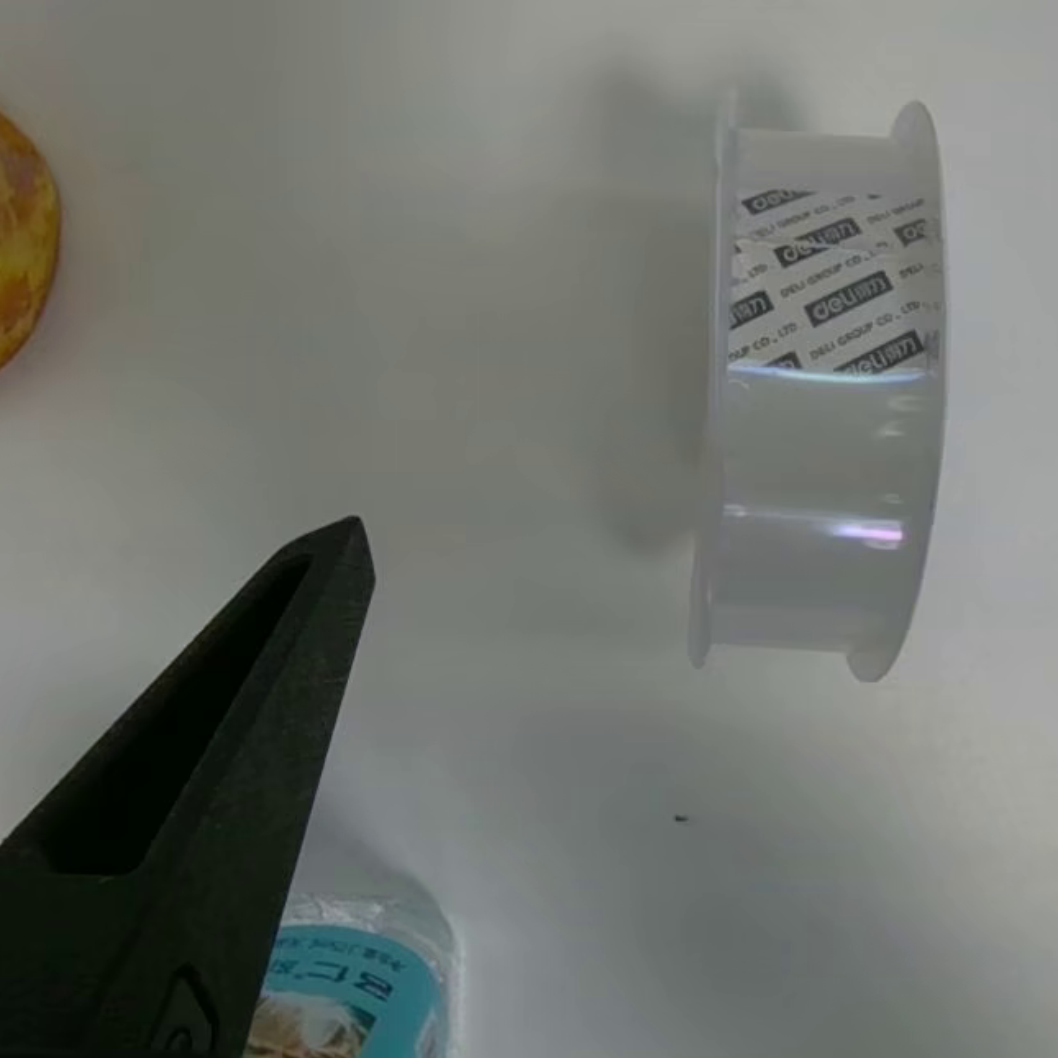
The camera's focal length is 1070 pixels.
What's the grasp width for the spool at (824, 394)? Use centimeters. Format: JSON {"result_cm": 3.5}
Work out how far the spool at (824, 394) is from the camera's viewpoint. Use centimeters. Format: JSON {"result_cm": 15.6}
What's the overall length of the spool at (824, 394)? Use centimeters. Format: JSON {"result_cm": 8.4}
